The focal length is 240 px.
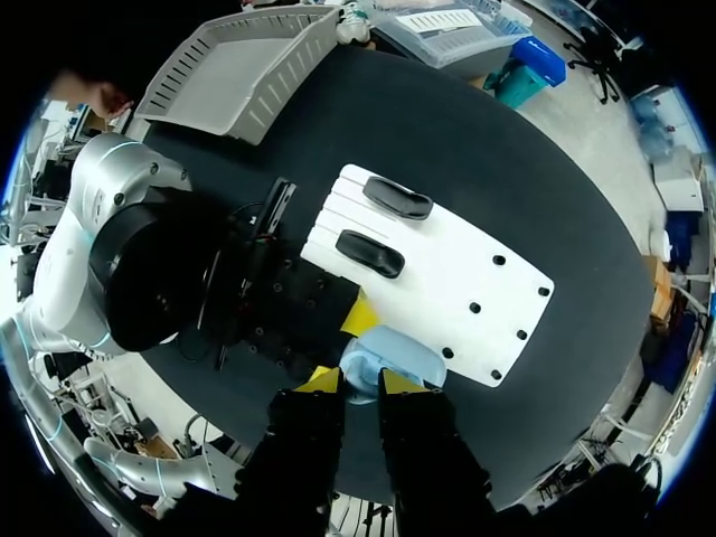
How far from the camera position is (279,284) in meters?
0.120

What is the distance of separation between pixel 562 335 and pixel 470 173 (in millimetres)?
258

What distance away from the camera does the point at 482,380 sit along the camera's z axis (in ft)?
0.836

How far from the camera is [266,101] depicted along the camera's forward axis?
0.205 meters

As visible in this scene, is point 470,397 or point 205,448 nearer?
point 470,397

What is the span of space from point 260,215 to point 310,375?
92 mm

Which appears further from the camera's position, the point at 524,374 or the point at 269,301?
the point at 524,374

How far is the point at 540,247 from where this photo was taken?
233mm

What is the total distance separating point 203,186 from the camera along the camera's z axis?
26.9 cm

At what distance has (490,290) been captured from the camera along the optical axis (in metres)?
0.240

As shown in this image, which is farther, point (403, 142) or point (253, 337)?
point (403, 142)

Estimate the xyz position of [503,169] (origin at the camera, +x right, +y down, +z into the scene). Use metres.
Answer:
(0.171, -0.136, 0.226)

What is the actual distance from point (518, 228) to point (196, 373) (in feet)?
1.753

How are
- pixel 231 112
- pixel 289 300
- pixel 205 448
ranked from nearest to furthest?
pixel 289 300, pixel 231 112, pixel 205 448

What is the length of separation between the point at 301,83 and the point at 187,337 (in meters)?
0.431

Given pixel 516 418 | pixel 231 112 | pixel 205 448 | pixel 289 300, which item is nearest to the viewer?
pixel 289 300

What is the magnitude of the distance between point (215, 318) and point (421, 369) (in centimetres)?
11.7

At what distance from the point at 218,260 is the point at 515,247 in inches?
11.43

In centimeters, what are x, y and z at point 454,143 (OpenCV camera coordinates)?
(10.8, -16.2, 22.9)

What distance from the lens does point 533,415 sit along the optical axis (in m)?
0.262

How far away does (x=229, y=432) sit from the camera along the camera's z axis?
328 millimetres

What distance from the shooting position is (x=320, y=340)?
124mm

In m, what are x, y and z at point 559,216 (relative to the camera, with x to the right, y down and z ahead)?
(0.261, -0.086, 0.223)
